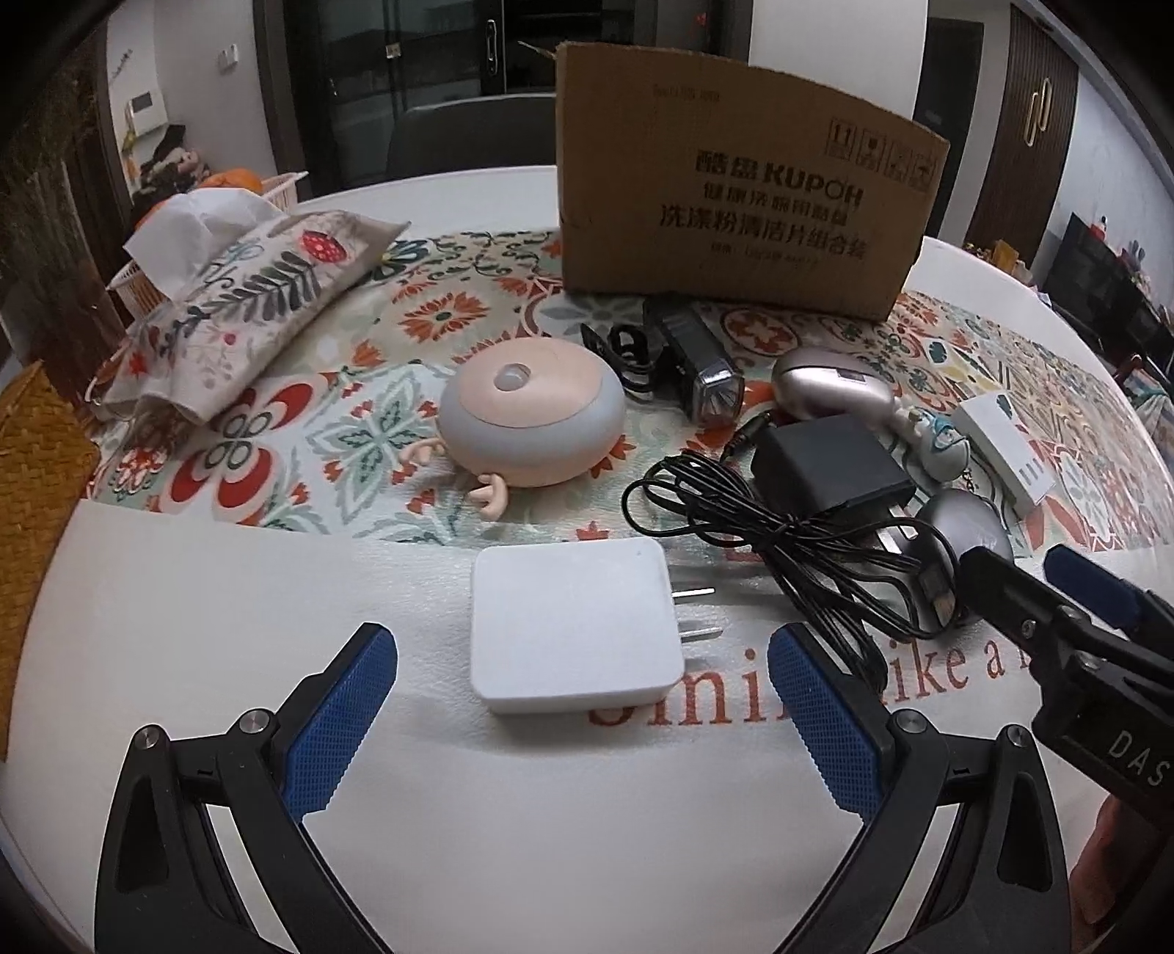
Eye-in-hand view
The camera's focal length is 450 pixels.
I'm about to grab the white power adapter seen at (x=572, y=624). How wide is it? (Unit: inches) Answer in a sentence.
The white power adapter seen at (x=572, y=624) is roughly 2.1 inches across.
